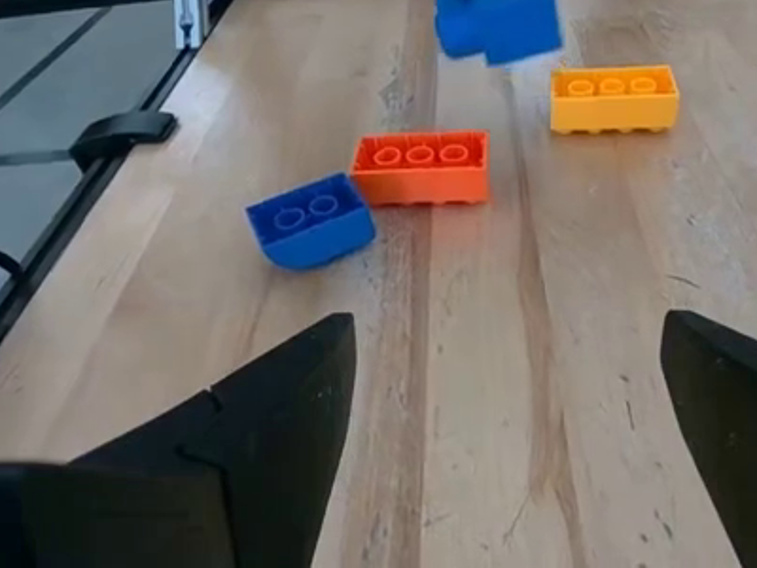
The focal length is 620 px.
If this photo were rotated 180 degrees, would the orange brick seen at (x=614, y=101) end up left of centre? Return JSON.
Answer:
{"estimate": "yes"}
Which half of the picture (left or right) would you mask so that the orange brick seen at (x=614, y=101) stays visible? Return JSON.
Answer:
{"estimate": "left"}
